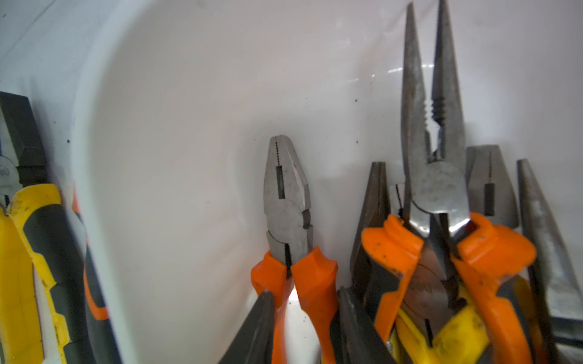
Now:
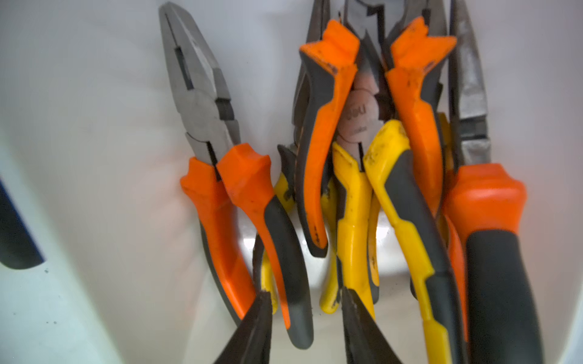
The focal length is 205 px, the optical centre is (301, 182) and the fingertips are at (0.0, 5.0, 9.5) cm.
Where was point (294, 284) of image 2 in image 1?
out of view
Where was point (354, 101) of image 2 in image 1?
[417, 275]
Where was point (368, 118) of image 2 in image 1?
[435, 299]
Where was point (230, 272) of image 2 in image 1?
out of view
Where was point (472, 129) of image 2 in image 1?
[568, 328]
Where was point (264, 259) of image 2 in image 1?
out of view
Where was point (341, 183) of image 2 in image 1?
[408, 353]
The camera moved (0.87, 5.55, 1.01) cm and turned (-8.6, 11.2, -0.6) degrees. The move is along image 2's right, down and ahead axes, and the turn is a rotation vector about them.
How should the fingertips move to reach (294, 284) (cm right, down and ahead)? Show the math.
In image 1: out of view, so can't triangulate
Depth ≈ 9.4 cm
Right of the camera ≈ -0.3 cm
Down from the camera ≈ 4.4 cm
Offset = (right, down, depth) − fingertips = (-0.3, 4.4, 9.4) − (0.0, 5.0, 9.5) = (-0.3, -0.6, -0.1) cm
Between the fingers? yes
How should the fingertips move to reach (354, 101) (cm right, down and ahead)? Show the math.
In image 1: (417, 275)
Lens distortion: small
Corrected for the turn = (417, 275) rotated by (8.6, -11.2, 0.6) degrees = (364, 235)
Shift in y = 235 − 101 = 134 px
Pixels from centre = 235 − 182 = 53 px
Depth = (focal length × move down − pixels from centre × move ahead) / shift = (205 × 5.55 − 53 × 1.01) / 134 = (1137.75 − 53.53) / 134 = 1084.22 / 134 = 8.1 cm
Right of the camera ≈ 2.1 cm
Down from the camera ≈ -3.0 cm
Offset = (right, down, depth) − fingertips = (2.1, -3.0, 8.1) − (0.0, 5.0, 9.5) = (2.1, -8.0, -1.4) cm
Between the fingers? no
